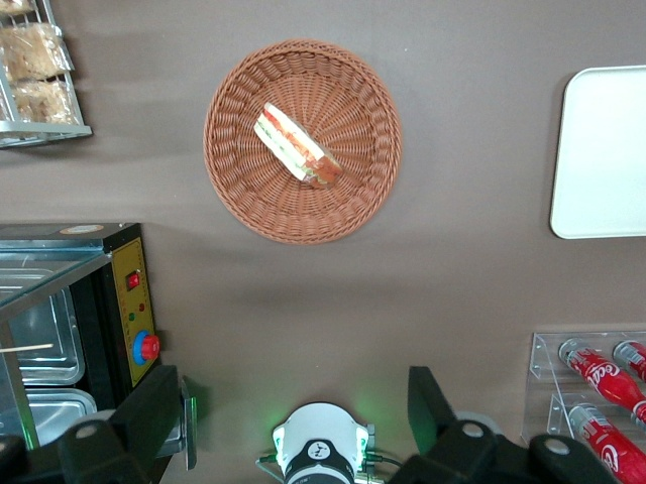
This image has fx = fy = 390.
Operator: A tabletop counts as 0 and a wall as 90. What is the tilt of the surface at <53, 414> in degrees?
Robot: 9°
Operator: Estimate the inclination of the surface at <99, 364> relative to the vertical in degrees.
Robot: 79°
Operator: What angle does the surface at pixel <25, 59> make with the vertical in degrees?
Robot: 85°
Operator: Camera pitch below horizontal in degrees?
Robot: 75°
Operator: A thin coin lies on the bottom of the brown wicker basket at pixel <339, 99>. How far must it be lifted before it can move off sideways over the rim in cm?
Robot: 4.2 cm
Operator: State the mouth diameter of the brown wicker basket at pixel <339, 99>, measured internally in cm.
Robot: 27.5 cm
